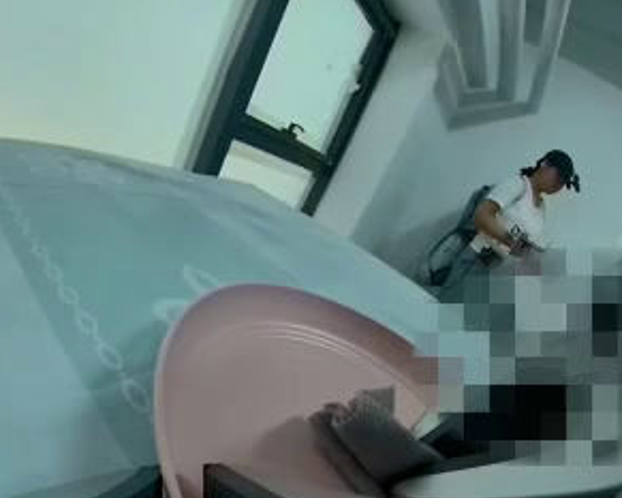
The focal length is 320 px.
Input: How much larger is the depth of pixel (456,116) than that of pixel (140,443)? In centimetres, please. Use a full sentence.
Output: Pixel (456,116) is farther from the camera than pixel (140,443) by 237 centimetres.
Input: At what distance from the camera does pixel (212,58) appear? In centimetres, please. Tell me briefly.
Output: The depth at pixel (212,58) is 104 centimetres.
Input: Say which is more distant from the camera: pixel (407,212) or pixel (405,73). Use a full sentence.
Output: Of the two, pixel (407,212) and pixel (405,73), the farther is pixel (407,212).
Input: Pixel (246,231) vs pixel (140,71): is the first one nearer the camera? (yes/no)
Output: yes
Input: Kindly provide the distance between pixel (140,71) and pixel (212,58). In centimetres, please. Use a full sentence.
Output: Pixel (212,58) lies at a distance from pixel (140,71) of about 29 centimetres.
